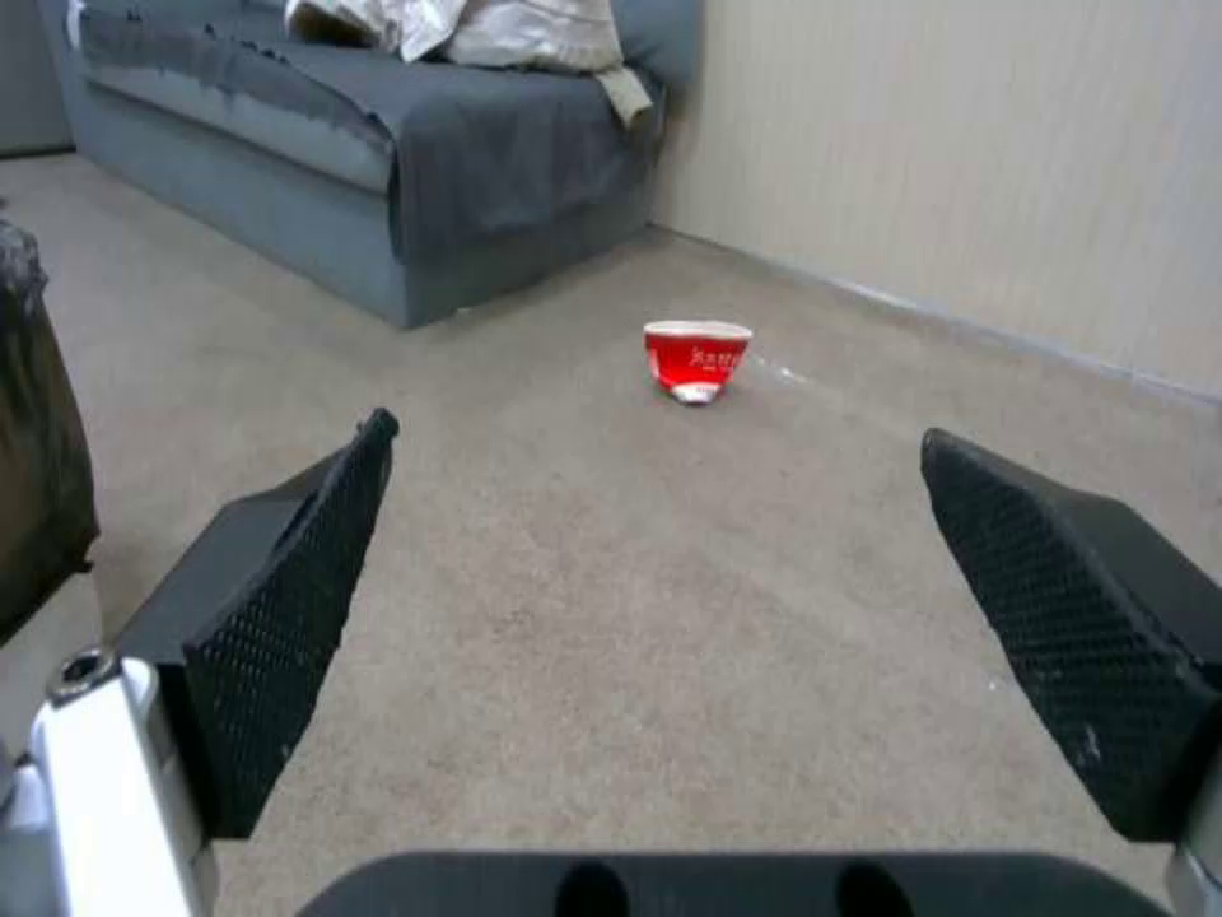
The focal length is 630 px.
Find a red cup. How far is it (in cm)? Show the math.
Location: (694, 354)
Opposite edges: (649, 362), (738, 362)
Size in pixels = 738 - 649 = 89 px
Actual size: about 13.1 cm
Depth = focal length * actual size / size in pixels = 630 * 13.1 / 89 = 92.7 cm
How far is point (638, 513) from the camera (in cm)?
71.0
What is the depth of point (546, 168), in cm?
110.9
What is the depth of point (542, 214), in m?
1.131
